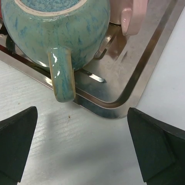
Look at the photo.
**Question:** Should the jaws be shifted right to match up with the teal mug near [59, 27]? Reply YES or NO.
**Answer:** NO

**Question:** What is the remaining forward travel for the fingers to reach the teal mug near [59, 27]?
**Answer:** approximately 3.5 centimeters

